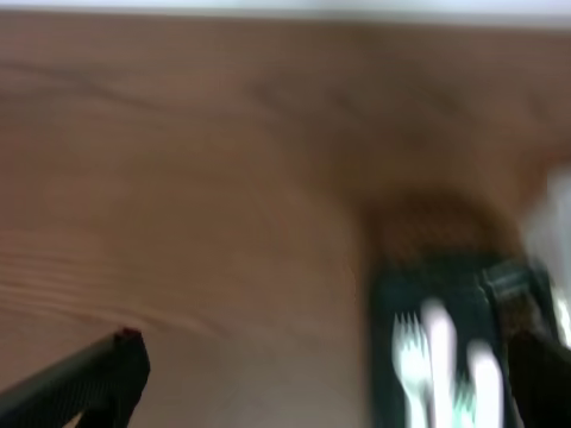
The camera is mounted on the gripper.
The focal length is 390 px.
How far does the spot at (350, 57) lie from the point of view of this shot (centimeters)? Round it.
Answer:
about 42 cm
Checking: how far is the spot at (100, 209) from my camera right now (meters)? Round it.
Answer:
about 0.41 m
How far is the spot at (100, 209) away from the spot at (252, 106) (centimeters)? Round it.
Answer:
about 19 cm
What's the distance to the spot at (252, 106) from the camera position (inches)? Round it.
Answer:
about 17 in
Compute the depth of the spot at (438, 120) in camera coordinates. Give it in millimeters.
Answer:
about 389 mm
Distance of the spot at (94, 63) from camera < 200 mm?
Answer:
nope
